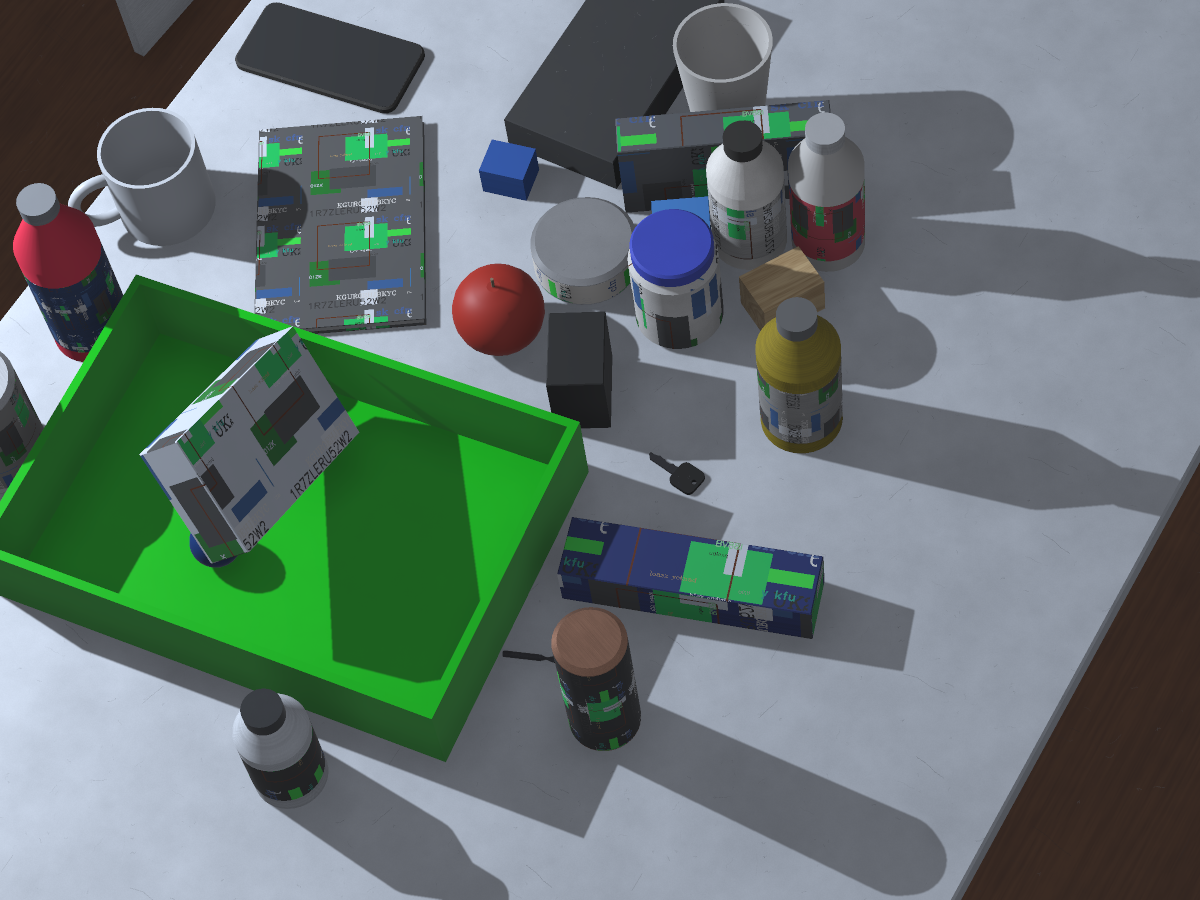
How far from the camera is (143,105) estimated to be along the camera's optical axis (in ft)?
10.78

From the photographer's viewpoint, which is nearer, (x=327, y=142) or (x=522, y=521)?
(x=522, y=521)

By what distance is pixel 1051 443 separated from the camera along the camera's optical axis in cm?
215.5

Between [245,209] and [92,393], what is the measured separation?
0.23 metres

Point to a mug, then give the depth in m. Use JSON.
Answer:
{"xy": [152, 178], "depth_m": 2.350}

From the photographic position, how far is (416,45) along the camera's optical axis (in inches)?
94.11

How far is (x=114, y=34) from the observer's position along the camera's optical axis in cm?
334.2

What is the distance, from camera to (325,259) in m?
2.29

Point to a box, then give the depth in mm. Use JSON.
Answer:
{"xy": [250, 445], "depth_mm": 2086}

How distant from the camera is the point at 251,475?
208.0cm

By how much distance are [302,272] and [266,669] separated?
1.235 feet

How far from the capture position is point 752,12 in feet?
7.37

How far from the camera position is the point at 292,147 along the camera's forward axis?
2347 millimetres

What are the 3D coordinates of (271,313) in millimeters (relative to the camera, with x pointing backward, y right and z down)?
(-2266, -262, -109)

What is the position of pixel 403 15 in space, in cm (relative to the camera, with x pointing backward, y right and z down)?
(-241.8, -16.7, -37.0)

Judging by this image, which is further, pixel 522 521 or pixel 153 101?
pixel 153 101

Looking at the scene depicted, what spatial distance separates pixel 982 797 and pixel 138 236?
2.722 ft

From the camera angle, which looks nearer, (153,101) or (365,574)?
(365,574)

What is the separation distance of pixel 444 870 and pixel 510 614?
19.9cm
